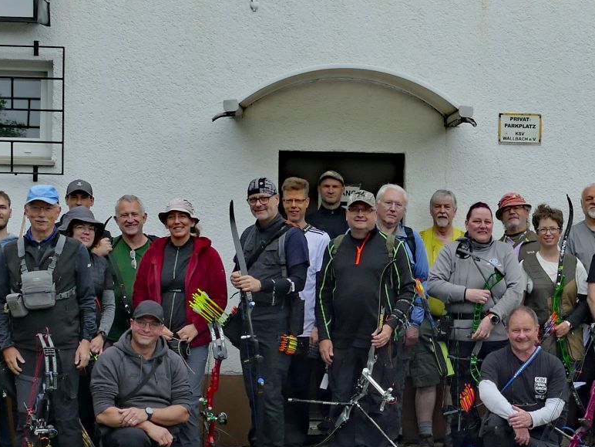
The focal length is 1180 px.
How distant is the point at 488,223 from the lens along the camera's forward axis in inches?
298

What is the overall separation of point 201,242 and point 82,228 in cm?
71

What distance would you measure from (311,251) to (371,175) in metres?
1.81

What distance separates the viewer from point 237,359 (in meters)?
9.14

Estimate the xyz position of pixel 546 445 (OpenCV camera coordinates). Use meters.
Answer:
(1.45, 1.29, 6.72)

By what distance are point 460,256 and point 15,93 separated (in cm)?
374

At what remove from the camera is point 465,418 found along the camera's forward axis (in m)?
7.67

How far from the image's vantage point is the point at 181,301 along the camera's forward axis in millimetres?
7444

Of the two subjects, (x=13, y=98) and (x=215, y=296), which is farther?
(x=13, y=98)

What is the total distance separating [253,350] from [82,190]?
150 cm

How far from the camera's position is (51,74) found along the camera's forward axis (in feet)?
30.2

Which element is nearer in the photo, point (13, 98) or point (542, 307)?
point (542, 307)

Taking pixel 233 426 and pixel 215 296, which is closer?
pixel 215 296

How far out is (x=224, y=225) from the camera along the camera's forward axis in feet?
29.8

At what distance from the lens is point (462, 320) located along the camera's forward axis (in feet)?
25.1

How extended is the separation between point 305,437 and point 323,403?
0.46 metres

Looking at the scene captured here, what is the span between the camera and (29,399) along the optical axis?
6838 mm

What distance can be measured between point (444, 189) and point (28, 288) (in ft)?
10.7

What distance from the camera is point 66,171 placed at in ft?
29.7

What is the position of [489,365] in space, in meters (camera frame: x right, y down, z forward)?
(1.14, 0.85, 6.95)

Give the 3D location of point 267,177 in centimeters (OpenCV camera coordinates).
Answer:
(-21, -35, 906)
